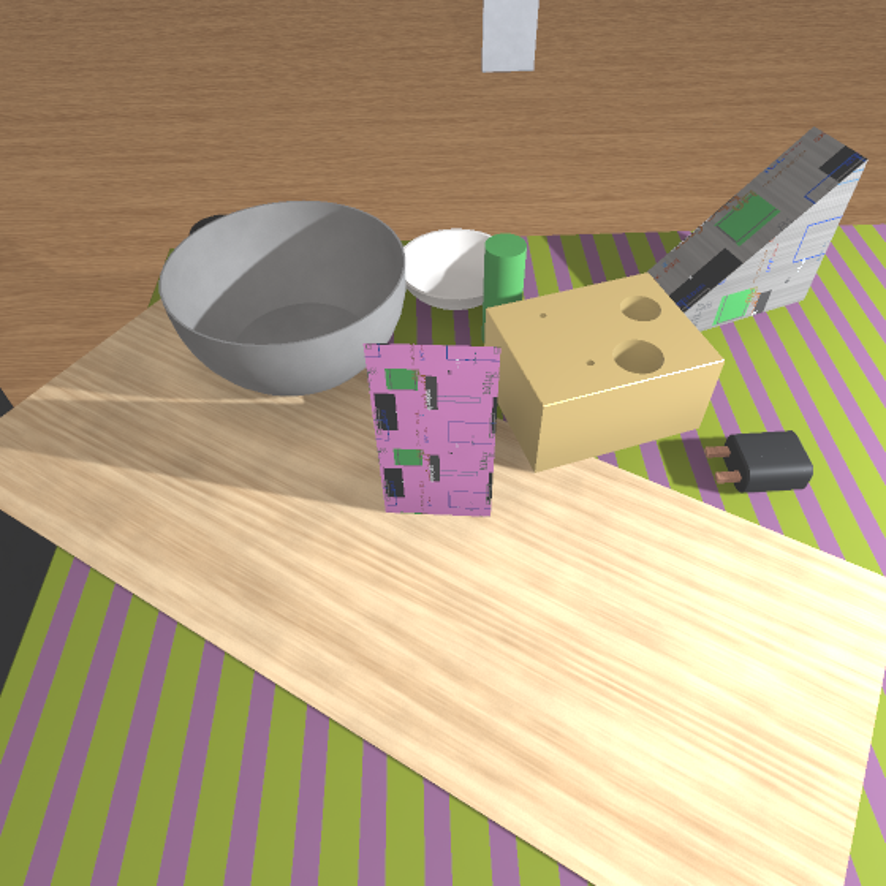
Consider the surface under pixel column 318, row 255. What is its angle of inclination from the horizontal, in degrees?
66°

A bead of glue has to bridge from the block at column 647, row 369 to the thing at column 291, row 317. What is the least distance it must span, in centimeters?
6.1 centimeters

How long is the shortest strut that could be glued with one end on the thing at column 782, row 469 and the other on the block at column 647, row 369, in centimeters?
2.5 centimeters

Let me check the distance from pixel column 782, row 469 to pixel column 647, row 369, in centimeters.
10.8 centimeters

